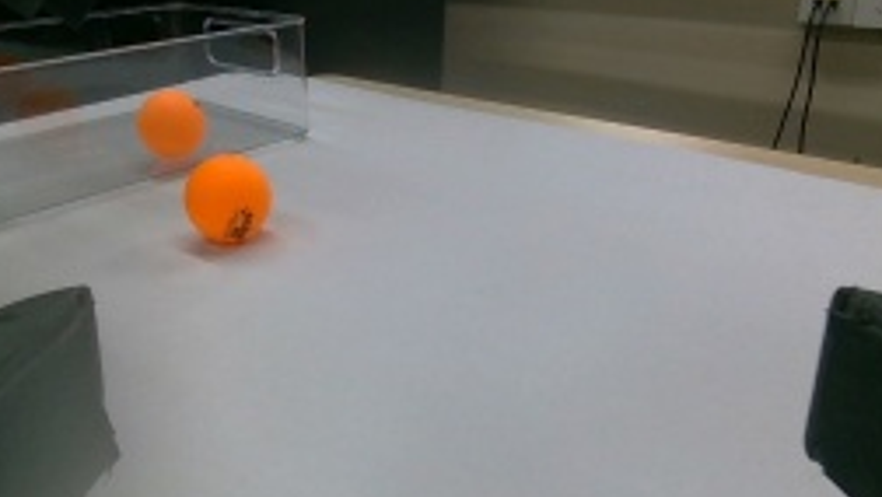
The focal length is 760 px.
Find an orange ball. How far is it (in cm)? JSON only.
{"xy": [229, 187], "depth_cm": 33.7}
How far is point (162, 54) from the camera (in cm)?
41.1
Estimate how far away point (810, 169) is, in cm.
45.0
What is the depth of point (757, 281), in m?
0.30
